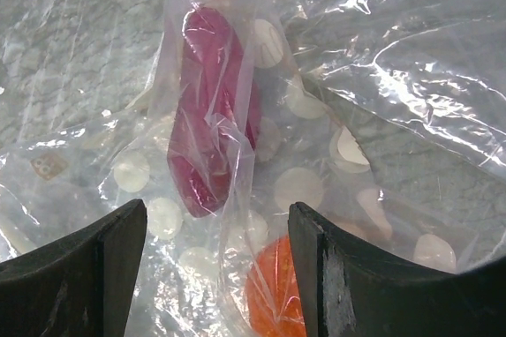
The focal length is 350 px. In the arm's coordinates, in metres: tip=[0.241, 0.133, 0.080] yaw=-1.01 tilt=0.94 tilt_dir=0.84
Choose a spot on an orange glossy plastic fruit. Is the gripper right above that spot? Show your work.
Orange glossy plastic fruit: at (271, 288)
Going straight down, the gripper lands at: (265, 193)
Offset right in the image ~ 0.009 m
Offset up in the image ~ -0.050 m
Image right, in the arm's axes = (cos(yaw), sin(yaw)) = (cos(-1.01), sin(-1.01)) = (0.532, -0.847)
Image up, in the arm's axes = (-sin(yaw), cos(yaw)) = (0.847, 0.532)
Move = offset right * image right + offset up * image up = 0.009 * (0.532, -0.847) + (-0.050) * (0.847, 0.532) = (-0.038, -0.034) m
Target = tip + move = (0.241, 0.133) + (-0.038, -0.034) = (0.203, 0.099) m
Length of the move = sqrt((-0.038)**2 + (-0.034)**2) = 0.051 m
Lined up (within 0.02 m)? 0.051 >= 0.02, so no
